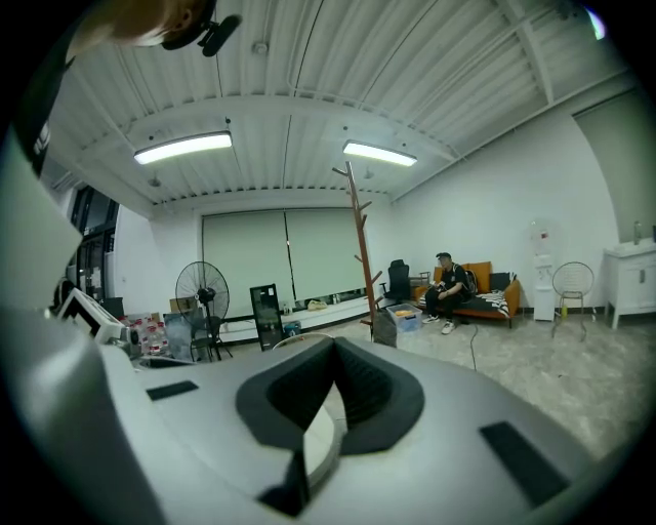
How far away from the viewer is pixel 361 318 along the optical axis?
3.267m

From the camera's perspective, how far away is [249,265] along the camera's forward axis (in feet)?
9.276

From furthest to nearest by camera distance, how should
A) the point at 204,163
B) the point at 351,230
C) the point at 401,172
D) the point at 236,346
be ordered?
the point at 351,230
the point at 401,172
the point at 236,346
the point at 204,163

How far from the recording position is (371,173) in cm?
228.3

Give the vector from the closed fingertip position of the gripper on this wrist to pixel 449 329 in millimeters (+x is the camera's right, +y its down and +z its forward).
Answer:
(1644, 936, 1671)

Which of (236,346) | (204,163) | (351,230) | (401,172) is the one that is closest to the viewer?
(204,163)

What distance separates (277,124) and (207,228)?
2.443 meters

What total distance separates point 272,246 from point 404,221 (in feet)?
10.562

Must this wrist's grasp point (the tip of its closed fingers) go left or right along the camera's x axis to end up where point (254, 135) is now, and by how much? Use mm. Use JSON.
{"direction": "left", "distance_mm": 1004}

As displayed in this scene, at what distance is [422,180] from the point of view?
285.3 cm

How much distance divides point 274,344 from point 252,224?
232.5 centimetres

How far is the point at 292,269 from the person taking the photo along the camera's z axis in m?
3.097

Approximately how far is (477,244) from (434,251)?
0.951 m

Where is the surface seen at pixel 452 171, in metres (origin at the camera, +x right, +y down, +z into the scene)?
(2.286, -1.701, 2.298)

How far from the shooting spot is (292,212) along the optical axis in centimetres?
323.8

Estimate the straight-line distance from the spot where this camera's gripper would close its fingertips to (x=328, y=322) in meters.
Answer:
3.141

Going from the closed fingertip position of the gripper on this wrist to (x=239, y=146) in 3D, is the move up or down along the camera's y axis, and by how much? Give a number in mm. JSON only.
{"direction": "up", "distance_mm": 1593}

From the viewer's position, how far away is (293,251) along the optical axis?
3141mm

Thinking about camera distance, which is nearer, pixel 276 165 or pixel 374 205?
pixel 276 165

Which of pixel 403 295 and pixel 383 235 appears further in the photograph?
pixel 383 235

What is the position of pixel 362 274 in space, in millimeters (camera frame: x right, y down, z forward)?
(687, 347, 3668)

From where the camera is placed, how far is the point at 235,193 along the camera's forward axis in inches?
104.60

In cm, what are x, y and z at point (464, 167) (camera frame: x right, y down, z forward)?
(238.1, -168.0, 204.7)

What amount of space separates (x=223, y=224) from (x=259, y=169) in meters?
1.378

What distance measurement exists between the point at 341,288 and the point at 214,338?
2563 mm

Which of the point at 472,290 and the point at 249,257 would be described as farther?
the point at 249,257

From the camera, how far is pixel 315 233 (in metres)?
3.362
